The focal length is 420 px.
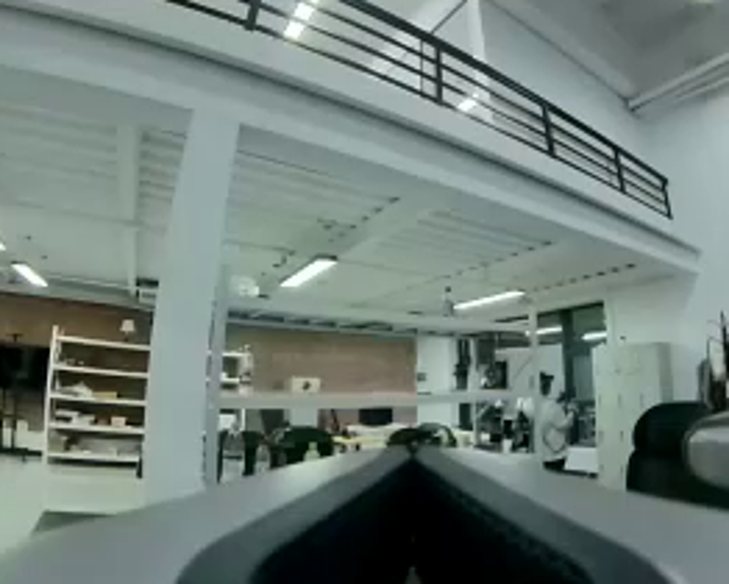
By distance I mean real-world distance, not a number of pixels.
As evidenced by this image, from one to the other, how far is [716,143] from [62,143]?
651.3 cm

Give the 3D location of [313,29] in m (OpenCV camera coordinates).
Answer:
(-0.318, -1.485, 2.126)

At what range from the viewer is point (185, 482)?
1.397 meters

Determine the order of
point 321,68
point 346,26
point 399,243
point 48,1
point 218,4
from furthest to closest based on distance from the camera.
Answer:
point 399,243 → point 346,26 → point 218,4 → point 321,68 → point 48,1

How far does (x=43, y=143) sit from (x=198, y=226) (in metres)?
1.639

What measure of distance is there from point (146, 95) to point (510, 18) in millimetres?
3631

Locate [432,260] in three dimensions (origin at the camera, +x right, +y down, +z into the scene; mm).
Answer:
(728, -341, 4459)

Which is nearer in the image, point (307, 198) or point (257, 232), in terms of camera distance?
point (307, 198)

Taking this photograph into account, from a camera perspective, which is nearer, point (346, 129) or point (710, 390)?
point (346, 129)

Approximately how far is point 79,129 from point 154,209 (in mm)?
1223

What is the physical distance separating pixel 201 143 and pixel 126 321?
4.737 m

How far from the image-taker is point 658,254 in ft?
11.702

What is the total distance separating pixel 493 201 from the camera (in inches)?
93.84

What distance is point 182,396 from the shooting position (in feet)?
4.768

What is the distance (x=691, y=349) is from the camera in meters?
4.043

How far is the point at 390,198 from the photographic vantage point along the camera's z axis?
2.992m

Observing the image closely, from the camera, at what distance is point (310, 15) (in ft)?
7.395

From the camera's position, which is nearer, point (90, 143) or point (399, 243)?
point (90, 143)

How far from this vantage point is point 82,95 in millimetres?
1451

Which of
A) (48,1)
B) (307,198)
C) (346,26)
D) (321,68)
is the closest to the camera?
(48,1)

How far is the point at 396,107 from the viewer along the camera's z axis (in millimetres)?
1987

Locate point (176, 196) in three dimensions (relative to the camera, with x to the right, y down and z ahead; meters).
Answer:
(-0.723, -0.357, 1.532)

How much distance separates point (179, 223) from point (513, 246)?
3275 mm
